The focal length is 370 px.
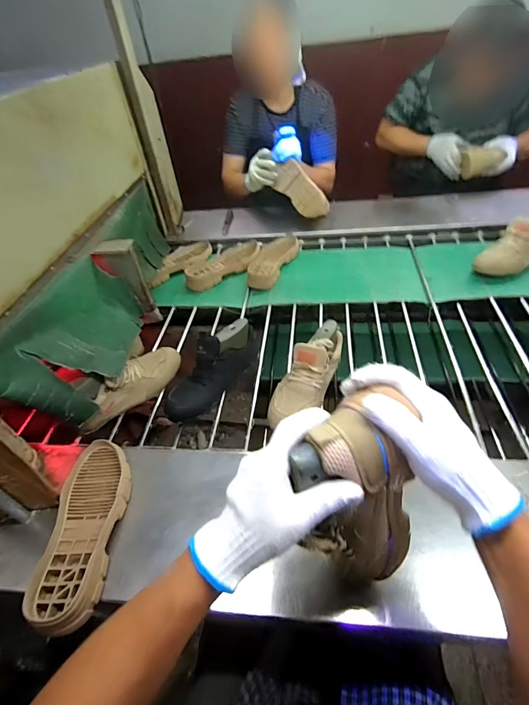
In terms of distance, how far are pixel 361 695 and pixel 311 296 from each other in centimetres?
81.0

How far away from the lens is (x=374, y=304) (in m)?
0.952

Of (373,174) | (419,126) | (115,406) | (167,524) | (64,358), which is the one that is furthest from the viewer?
(373,174)

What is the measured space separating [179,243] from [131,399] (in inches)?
26.64

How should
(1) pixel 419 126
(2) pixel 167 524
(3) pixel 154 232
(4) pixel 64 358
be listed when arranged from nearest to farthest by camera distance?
(2) pixel 167 524 < (4) pixel 64 358 < (3) pixel 154 232 < (1) pixel 419 126

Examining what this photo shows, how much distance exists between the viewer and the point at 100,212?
879 millimetres

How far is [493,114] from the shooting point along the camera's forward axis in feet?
4.347

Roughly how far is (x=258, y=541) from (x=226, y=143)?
57.83 inches

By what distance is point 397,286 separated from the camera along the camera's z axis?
3.240 feet

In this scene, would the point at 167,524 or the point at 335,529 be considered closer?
the point at 335,529

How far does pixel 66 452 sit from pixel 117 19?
1031mm

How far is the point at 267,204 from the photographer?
4.854 feet

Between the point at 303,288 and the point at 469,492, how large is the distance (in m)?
0.785

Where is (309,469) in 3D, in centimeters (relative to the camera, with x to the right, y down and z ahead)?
(4.1, 10.7, 33.4)

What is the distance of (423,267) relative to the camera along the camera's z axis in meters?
1.047

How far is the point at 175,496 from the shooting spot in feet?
2.007

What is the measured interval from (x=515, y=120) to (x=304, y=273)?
106.3cm

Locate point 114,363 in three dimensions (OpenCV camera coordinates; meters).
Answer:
(-0.291, 0.021, 0.710)

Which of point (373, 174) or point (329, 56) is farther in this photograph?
point (373, 174)

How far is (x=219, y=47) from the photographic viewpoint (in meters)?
1.212

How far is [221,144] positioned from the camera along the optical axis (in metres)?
1.408

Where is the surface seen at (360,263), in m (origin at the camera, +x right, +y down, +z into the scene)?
(0.290, -0.271, 1.108)

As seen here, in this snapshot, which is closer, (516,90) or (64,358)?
(64,358)
